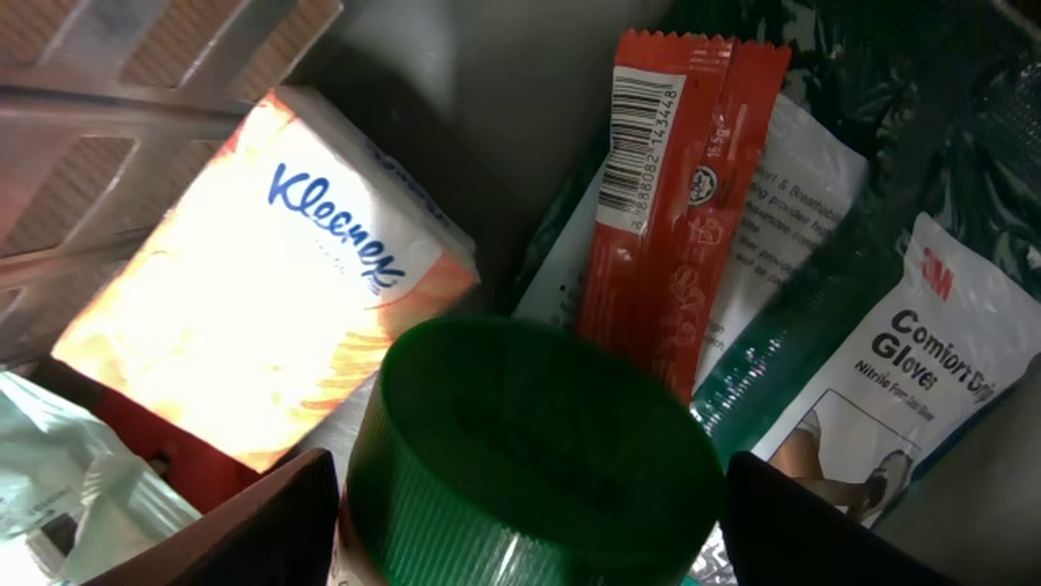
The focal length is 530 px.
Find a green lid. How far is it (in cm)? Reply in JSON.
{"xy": [537, 477], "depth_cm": 8.1}
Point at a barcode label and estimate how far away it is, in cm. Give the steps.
Location: (644, 96)
Edge pixels: (626, 230), (649, 72)
Span in the image = √((649 - 626)² + (230 - 72)²) = 160 px
Actual span ≈ 3.2 cm
Distance = focal length · actual span / span in the image = 530 · 3.2 / 160 = 10.6 cm
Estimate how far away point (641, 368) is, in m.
0.120
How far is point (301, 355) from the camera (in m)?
0.111
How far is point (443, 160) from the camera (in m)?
0.123
